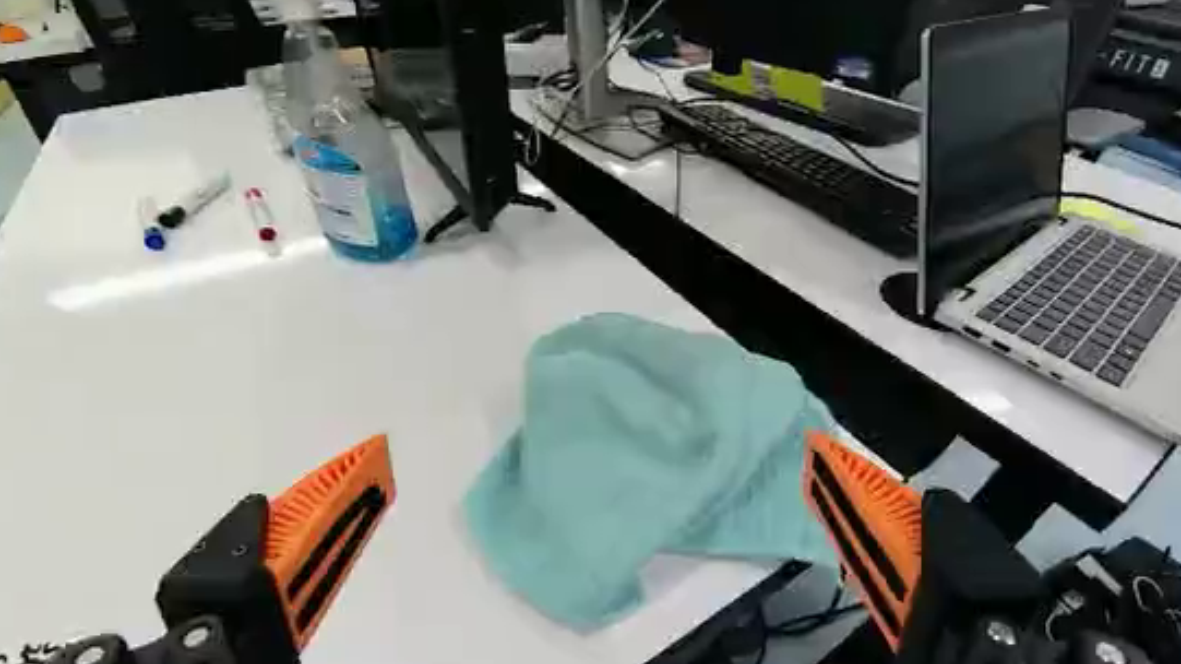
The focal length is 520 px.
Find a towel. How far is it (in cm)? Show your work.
Location: (655, 442)
Edge pixels: (465, 507), (821, 408)
Span in the image = sqrt((821 - 465)^2 + (507 - 408)^2) = 370 px
Real span: about 23.0 cm
Distance = focal length * real span / span in the image = 520 * 23.0 / 370 = 32.3 cm
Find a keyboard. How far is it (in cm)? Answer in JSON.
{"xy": [1092, 302], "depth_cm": 44.5}
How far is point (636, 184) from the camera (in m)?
0.67
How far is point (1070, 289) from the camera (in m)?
0.46
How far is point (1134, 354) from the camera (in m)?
0.39
